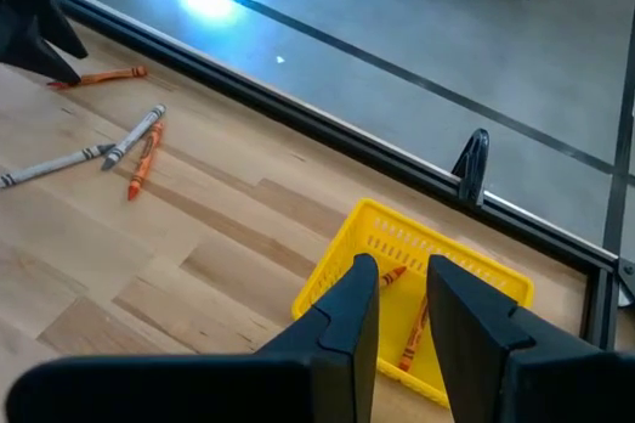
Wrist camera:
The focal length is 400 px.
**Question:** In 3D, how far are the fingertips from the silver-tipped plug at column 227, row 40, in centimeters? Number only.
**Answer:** No silver-tipped plug in view.

